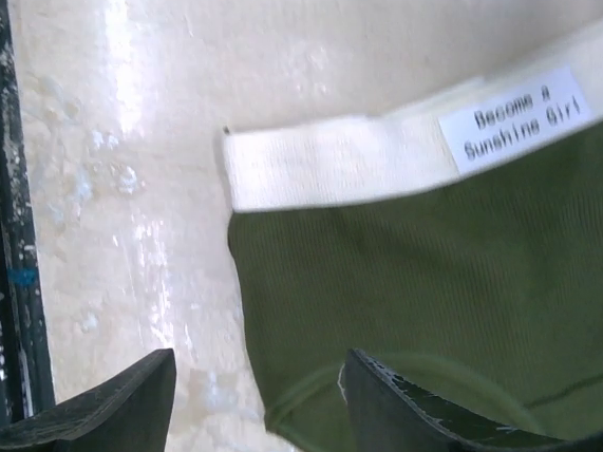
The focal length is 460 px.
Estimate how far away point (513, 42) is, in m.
0.216
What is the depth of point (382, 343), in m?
0.227
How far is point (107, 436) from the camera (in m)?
0.078
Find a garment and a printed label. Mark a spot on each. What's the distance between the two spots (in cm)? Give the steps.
Garment: pixel (510, 280), depth ≈ 22.1 cm
Printed label: pixel (495, 129), depth ≈ 21.8 cm
Gap in the image plane ≈ 7.3 cm
Depth gap = 22.1 − 21.8 = 0.3 cm
Straight-line distance = √(gap in the image plane² + depth gap²) = √(7.3² + 0.3²) = 7.3 cm
